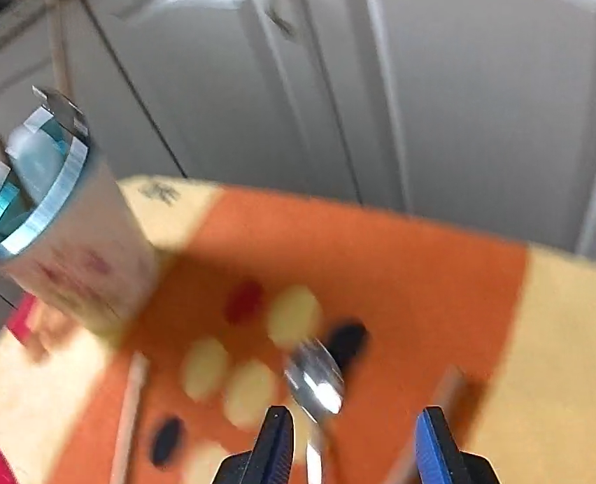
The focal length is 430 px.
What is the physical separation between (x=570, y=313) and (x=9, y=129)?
814 mm

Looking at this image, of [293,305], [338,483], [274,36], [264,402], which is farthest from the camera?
[274,36]

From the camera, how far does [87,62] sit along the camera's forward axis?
2.336 ft

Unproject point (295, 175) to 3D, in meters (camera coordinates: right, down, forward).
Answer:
(-0.006, -0.124, 0.796)

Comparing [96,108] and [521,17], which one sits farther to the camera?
[96,108]

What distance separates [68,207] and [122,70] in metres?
0.666

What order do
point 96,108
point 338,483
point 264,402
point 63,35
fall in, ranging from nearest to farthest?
point 338,483 < point 264,402 < point 63,35 < point 96,108

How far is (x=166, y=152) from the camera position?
3.091ft

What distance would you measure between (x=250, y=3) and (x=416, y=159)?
12.85 inches

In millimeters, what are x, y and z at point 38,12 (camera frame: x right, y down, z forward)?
(-456, -417, 575)

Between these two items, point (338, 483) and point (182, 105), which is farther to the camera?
point (182, 105)

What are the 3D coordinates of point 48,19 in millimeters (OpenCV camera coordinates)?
(-451, -415, 606)

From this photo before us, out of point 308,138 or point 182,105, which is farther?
point 182,105

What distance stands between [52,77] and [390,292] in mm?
732

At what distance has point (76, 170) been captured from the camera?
9.85 inches

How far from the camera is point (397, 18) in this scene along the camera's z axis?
44.6cm

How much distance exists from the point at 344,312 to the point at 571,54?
0.368m

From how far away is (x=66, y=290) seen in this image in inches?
10.72

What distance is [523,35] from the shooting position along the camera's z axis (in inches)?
14.84

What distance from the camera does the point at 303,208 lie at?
1.108 feet

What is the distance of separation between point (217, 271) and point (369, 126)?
1.247ft

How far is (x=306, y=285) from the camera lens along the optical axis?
11.32 inches

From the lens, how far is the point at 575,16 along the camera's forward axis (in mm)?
324
